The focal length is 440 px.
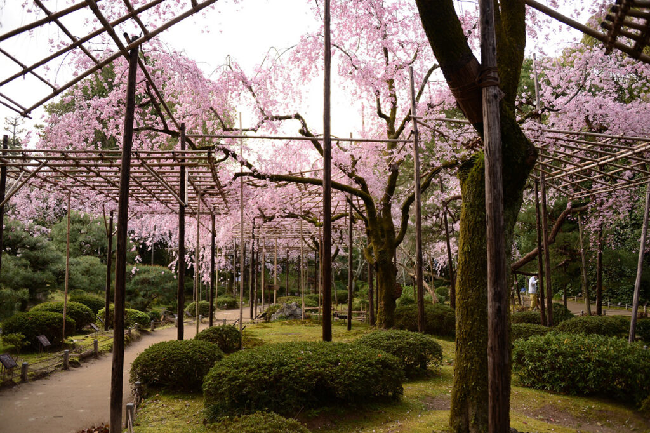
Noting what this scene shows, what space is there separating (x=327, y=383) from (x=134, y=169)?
648 centimetres

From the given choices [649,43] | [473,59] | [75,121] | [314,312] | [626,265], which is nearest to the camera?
[649,43]

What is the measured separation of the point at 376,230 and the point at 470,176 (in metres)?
8.27

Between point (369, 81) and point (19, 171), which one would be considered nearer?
point (19, 171)

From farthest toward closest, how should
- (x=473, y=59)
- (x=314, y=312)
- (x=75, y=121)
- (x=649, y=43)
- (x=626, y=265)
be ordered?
(x=314, y=312)
(x=626, y=265)
(x=75, y=121)
(x=473, y=59)
(x=649, y=43)

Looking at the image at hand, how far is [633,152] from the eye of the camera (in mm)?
9273

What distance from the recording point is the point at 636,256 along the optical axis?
15531 millimetres

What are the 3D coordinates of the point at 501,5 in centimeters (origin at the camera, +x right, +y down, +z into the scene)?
(233, -279, 587)

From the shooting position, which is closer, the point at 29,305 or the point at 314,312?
the point at 29,305

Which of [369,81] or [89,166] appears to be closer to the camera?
[89,166]

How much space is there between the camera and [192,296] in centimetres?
2977

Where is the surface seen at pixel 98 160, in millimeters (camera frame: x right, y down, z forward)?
(-4123, -1024, 8094)

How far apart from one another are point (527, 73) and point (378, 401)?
1857 cm

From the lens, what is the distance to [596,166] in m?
10.5

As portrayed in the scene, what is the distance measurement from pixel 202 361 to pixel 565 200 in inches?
588

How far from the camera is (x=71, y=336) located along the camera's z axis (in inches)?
541

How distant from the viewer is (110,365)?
35.2 feet

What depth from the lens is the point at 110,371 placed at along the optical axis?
9969 millimetres

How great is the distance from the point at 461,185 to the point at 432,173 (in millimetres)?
7378

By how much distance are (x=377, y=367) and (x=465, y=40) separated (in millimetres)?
4674

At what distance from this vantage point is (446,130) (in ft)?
40.8

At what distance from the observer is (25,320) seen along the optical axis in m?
11.4

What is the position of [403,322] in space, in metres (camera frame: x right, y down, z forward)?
(2.43, 3.30, 13.79)
